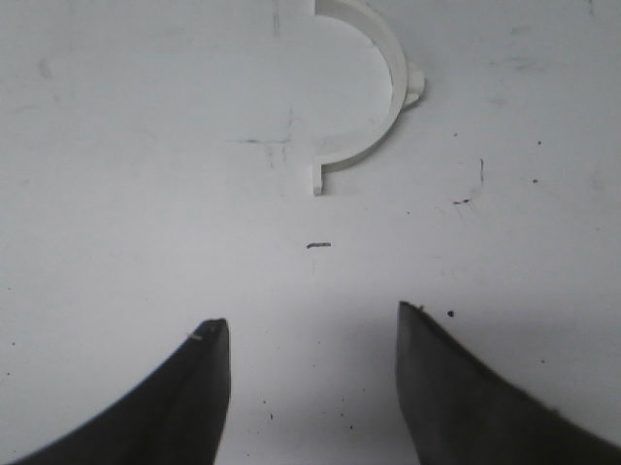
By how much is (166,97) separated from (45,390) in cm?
19.8

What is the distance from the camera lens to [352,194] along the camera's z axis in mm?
313

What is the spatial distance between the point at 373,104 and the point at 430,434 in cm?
26.2

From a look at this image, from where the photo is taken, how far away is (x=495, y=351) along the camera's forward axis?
29.7 centimetres

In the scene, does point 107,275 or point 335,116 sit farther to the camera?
point 335,116

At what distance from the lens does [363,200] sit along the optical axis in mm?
312

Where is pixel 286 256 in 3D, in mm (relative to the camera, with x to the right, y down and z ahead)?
(-13, 22, 305)

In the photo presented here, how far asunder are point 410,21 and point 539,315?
8.44 inches

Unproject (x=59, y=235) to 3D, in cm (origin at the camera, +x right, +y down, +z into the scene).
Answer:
(-15.7, 0.9, 30.4)

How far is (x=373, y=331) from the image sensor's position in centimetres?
29.7

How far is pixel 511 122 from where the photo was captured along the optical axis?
1.060ft

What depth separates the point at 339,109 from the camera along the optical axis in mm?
323

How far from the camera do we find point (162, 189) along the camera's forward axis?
0.31 metres

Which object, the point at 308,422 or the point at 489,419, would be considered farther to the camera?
the point at 308,422

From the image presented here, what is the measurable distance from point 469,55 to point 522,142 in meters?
0.07

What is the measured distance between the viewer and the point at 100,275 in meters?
0.30

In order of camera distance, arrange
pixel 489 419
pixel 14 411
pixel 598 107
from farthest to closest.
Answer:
pixel 598 107 → pixel 14 411 → pixel 489 419

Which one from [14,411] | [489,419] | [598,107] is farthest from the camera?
[598,107]

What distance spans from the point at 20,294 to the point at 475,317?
28.2 centimetres

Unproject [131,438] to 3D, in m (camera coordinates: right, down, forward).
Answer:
(-0.025, 0.031, 0.068)

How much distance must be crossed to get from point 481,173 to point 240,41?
18.7cm

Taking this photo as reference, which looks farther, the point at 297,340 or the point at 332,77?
the point at 332,77

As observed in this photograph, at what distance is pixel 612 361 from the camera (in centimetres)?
29.7
